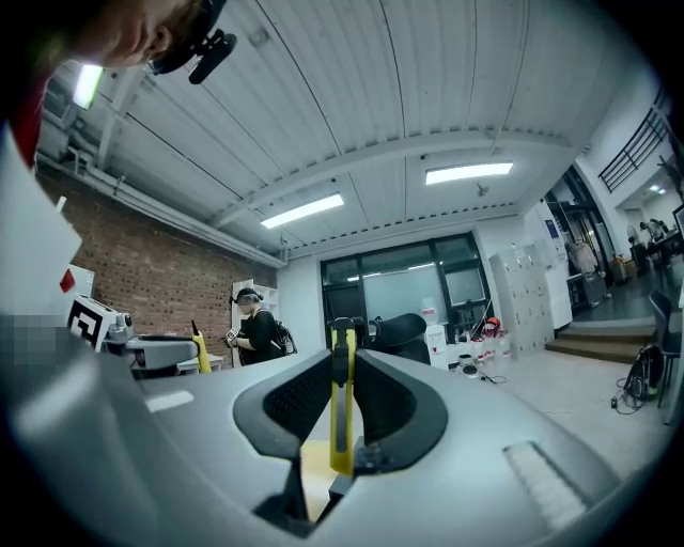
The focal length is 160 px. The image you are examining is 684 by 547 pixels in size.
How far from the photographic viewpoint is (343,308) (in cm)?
350.9

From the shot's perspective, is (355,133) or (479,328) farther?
(479,328)

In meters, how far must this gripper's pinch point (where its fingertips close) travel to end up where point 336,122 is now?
1.830

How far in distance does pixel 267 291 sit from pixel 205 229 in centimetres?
167.4

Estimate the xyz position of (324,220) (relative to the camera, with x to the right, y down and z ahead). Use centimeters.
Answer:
(-38.4, -91.0, 280.8)

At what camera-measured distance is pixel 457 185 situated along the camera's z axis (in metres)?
2.048

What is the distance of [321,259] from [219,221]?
7.445 feet

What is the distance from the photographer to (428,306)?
7.945 feet

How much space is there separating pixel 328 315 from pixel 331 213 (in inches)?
86.70

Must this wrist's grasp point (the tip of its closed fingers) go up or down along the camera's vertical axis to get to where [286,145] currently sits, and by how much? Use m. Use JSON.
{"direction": "up", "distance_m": 1.364}

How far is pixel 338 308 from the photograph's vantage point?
11.646ft

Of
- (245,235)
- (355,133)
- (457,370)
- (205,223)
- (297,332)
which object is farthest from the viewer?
(297,332)

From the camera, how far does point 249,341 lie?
117.2 cm

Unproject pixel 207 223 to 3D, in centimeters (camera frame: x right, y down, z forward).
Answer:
(-238.3, -81.8, 222.2)

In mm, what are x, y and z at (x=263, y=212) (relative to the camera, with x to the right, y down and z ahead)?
(-1313, -943, 2322)

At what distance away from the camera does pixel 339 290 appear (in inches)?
143.21

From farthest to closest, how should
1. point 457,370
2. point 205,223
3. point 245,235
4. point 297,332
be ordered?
point 297,332 > point 245,235 > point 205,223 > point 457,370

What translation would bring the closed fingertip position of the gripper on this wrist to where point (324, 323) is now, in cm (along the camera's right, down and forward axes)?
(-45.9, 108.9, 329.4)

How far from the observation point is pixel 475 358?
2.011 m

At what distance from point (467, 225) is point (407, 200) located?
1584 mm

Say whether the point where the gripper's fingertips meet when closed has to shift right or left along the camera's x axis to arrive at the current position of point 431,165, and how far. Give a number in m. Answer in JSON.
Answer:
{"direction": "right", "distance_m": 1.113}

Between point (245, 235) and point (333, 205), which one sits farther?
point (245, 235)

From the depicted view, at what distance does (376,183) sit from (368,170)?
10.85 inches

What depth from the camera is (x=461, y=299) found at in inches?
110.12

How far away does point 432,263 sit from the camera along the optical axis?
10.412 feet

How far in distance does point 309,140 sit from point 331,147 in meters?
0.253
